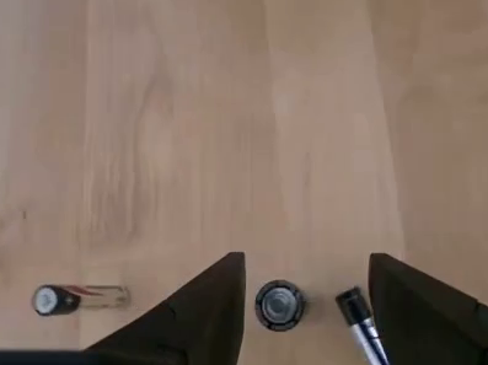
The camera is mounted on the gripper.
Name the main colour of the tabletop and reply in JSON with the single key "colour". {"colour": "light brown"}
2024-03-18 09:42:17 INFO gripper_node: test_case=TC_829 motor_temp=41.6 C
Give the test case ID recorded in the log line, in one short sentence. The test case ID is TC_829.
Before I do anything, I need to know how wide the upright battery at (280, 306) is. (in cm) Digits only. 1.4
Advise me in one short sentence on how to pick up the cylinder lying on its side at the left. Grip it gently across its narrow width, since it could roll if nudged.
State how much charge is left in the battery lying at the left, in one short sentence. I can't tell how much charge it has left from a photo.
